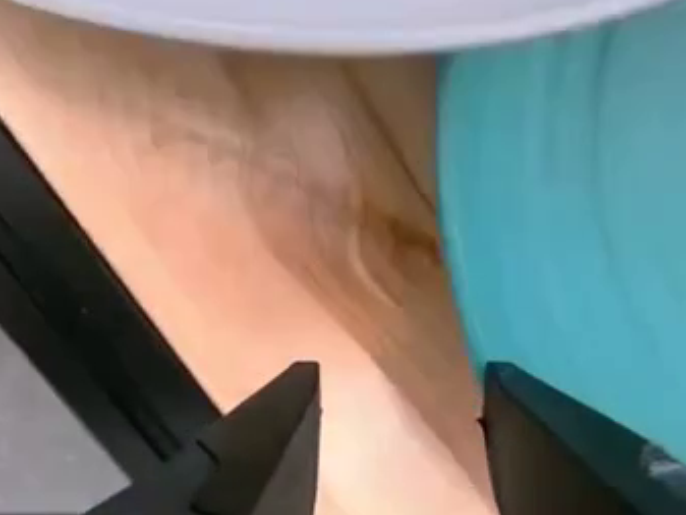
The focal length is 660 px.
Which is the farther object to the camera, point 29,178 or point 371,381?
point 371,381

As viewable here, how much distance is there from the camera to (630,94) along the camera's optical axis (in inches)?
4.51

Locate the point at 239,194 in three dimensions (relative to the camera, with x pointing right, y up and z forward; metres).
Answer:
(-0.018, 0.011, 0.115)

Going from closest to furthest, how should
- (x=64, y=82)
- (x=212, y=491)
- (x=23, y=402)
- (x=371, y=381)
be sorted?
(x=212, y=491)
(x=64, y=82)
(x=371, y=381)
(x=23, y=402)

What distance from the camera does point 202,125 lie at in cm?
11.0

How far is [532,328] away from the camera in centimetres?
12.2

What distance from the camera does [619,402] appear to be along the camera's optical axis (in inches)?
4.98

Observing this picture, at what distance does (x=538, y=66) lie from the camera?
111mm

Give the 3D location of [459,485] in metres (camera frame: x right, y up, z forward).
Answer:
(0.025, -0.049, 0.140)

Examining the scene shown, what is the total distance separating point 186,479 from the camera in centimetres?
6.4

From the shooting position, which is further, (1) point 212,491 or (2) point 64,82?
(2) point 64,82

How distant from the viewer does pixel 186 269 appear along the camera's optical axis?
113 millimetres

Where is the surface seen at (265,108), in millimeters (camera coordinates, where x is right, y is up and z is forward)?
(-13, 25, 112)

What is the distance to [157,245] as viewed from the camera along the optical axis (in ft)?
0.362

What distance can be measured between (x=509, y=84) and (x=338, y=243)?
41 mm

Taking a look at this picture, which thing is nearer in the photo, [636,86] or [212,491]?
[212,491]

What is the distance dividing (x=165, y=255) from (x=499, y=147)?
60mm

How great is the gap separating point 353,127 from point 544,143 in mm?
34

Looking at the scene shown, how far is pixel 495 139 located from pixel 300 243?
39 millimetres

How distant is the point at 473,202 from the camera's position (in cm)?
11.5

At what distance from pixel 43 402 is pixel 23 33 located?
88.4 cm

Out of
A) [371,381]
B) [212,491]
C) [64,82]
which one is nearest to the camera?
[212,491]
